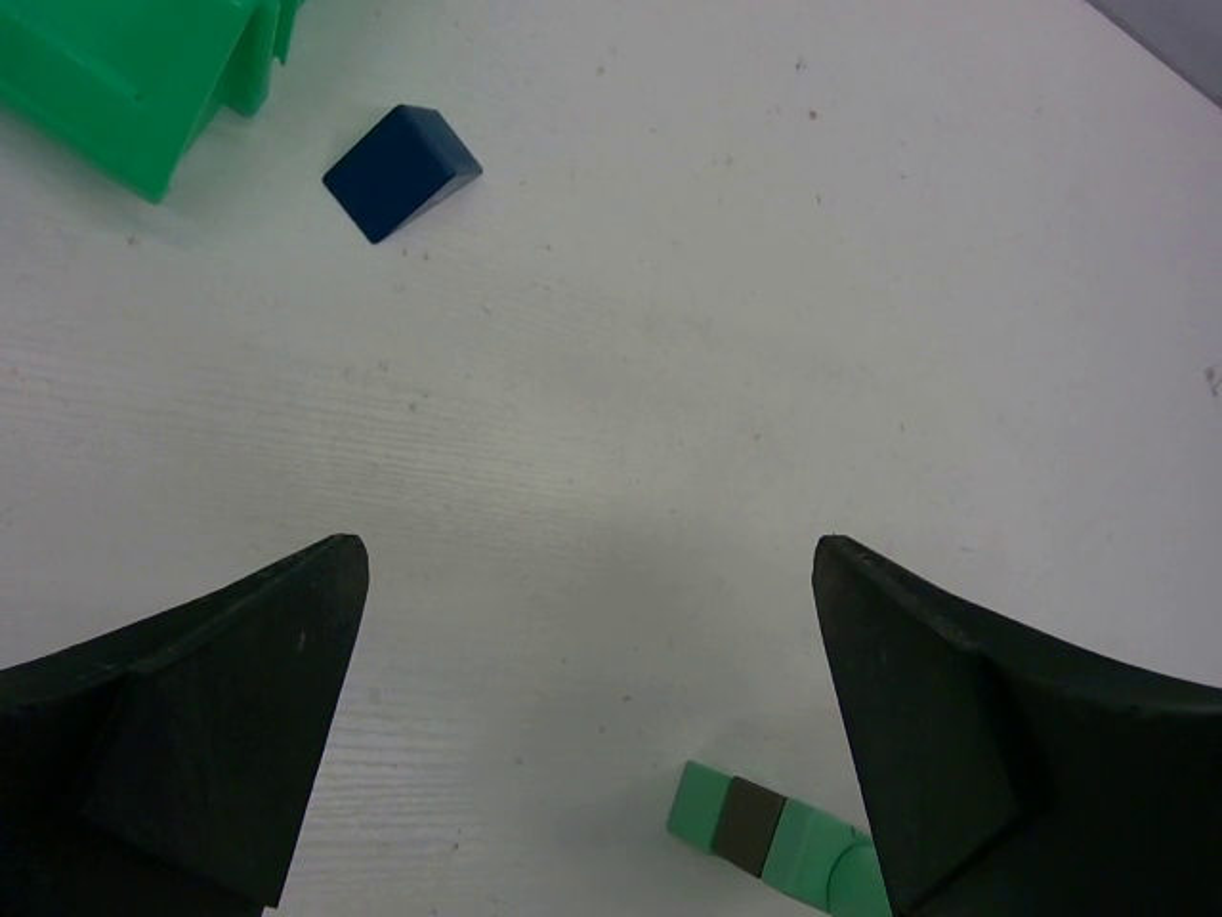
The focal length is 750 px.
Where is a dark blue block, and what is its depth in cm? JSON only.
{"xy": [409, 163], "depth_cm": 25.9}
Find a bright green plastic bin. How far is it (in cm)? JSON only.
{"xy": [125, 77], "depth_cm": 19.5}
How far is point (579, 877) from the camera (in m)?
0.283
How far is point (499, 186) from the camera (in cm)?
29.8
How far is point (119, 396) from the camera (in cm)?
22.7
